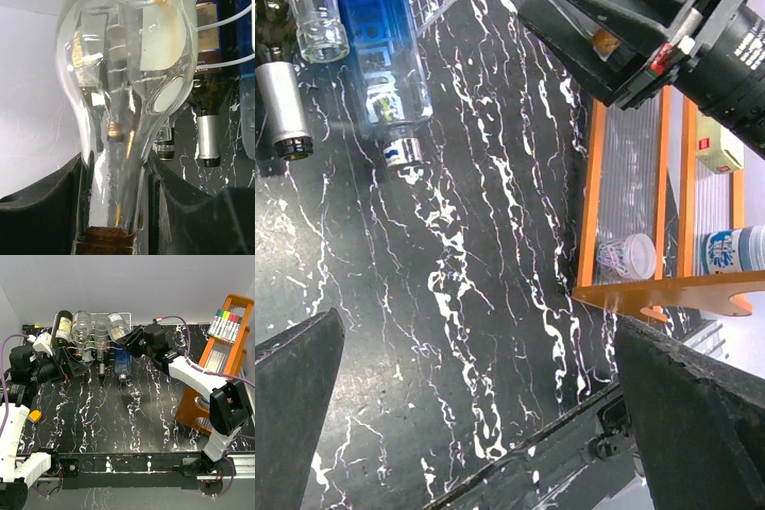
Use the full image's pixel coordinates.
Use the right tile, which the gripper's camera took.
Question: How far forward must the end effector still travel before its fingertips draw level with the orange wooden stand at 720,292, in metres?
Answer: approx. 0.196 metres

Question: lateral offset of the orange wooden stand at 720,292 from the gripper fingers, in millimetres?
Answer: right: 251 millimetres

